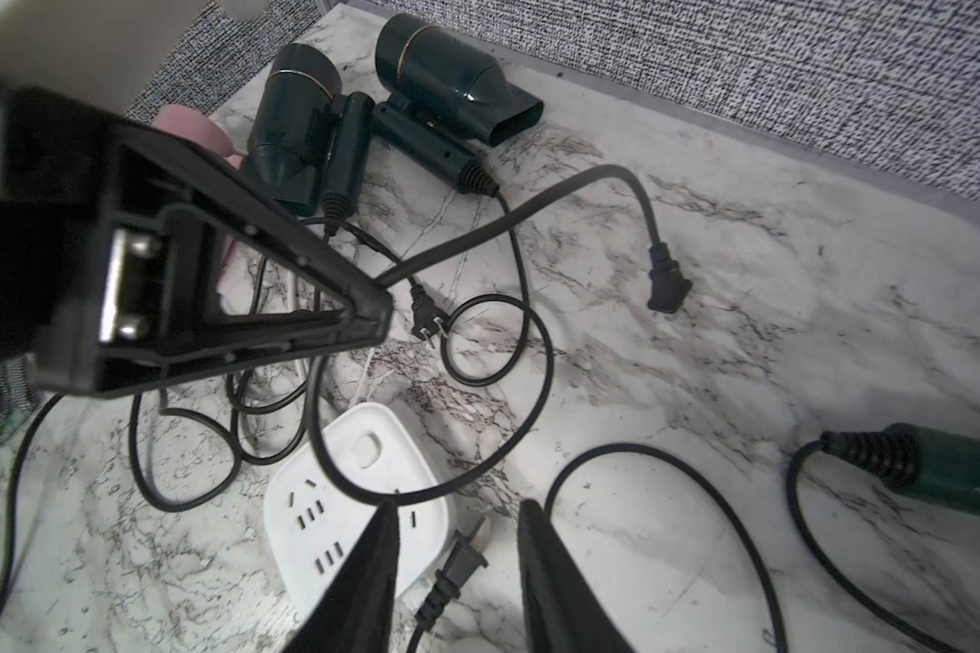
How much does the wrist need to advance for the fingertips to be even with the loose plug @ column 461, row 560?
Approx. 5.8 cm.
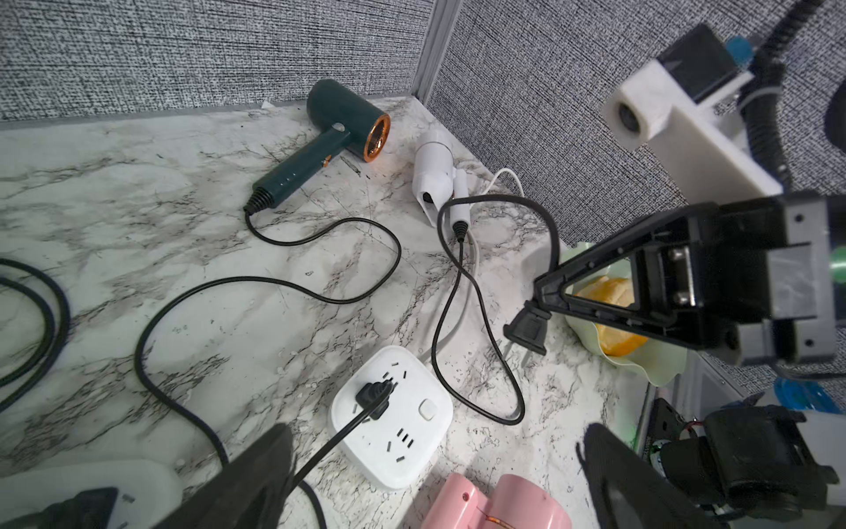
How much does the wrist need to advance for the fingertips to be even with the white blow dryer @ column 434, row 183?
Approx. 36.3 cm.
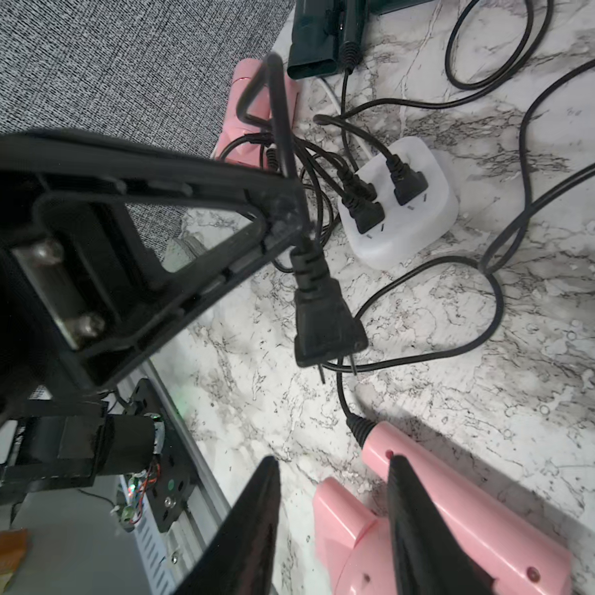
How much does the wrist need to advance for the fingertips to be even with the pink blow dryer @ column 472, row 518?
Approx. 5.2 cm.
